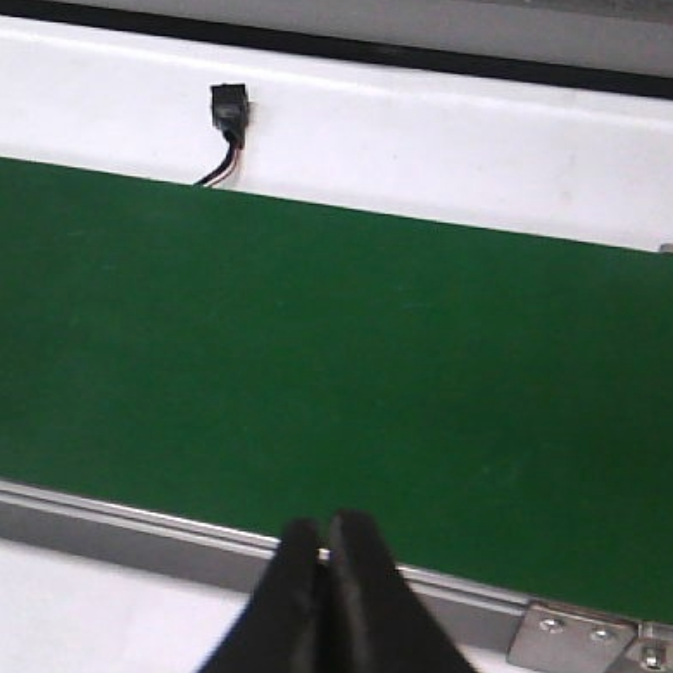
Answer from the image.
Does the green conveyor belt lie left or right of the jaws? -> Right.
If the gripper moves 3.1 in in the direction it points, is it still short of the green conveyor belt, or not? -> Yes.
